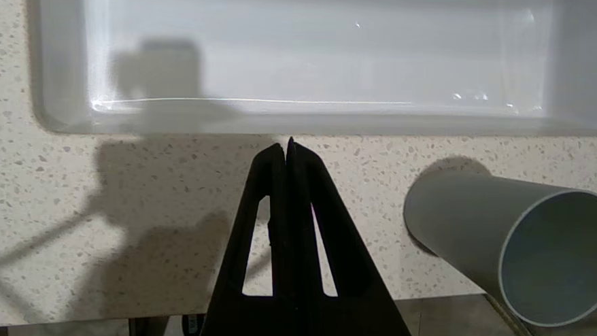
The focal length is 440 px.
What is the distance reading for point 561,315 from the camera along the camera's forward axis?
0.25 meters

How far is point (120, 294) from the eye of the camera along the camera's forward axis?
0.29 meters

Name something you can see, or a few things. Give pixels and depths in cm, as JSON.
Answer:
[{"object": "plain grey cylindrical cup", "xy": [521, 245], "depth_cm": 30.5}]

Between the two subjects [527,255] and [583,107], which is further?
[583,107]

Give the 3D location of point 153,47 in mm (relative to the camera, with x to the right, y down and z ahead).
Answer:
(-128, -106, 381)

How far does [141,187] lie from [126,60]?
147mm

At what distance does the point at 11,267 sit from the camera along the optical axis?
0.27m

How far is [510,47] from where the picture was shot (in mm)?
481

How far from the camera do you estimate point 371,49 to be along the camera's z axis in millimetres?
455

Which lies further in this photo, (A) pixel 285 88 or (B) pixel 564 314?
(A) pixel 285 88

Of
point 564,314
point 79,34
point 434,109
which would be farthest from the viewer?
point 434,109

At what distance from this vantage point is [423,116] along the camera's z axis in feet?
1.56

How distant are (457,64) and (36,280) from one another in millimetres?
433

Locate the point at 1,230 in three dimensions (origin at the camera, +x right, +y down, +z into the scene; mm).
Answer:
(-191, 40, 263)

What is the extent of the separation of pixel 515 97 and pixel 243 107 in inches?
11.52

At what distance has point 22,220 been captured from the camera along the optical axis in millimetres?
266

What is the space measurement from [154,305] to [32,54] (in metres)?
0.18

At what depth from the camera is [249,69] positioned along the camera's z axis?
0.42 meters
